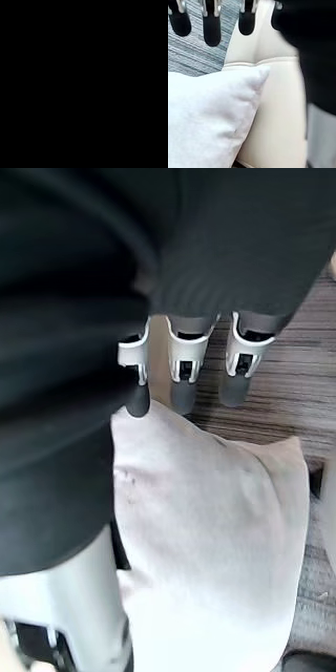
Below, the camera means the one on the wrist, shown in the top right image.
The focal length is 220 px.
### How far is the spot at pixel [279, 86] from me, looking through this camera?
About 38.5 centimetres

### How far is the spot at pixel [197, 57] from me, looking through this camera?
About 66.0 centimetres

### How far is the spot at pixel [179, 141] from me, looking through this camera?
About 30.4 centimetres

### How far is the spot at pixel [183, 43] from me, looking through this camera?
About 63.3 centimetres

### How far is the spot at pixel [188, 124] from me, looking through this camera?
About 31.1 centimetres

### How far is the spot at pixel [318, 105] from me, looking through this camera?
About 7.8 centimetres

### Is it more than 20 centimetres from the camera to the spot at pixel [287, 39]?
No

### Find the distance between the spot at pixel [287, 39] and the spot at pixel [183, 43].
About 60.7 centimetres

